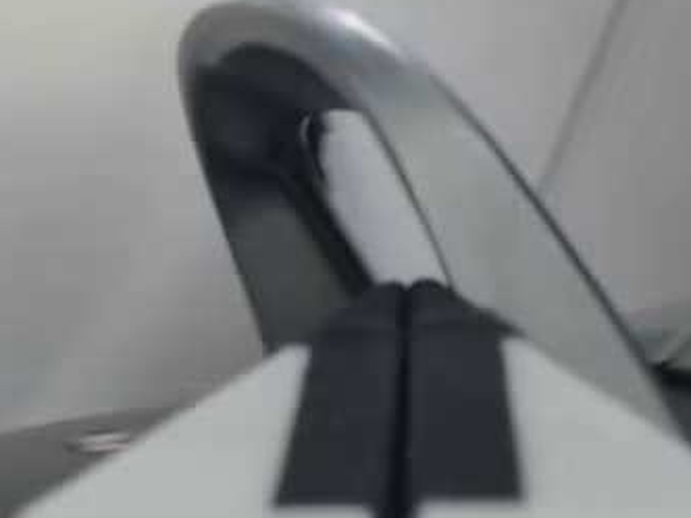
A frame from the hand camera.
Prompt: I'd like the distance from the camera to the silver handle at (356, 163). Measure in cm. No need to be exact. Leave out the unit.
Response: 72

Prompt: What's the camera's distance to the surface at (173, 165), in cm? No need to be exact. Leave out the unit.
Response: 79

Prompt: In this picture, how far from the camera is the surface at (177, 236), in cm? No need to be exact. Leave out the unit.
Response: 81

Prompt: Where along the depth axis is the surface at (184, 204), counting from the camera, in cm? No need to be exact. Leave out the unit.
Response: 80

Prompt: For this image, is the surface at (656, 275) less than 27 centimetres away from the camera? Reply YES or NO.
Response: NO.

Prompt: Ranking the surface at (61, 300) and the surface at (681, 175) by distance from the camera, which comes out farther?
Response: surface at (61, 300)

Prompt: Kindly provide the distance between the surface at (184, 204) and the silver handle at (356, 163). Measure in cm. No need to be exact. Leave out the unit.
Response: 13

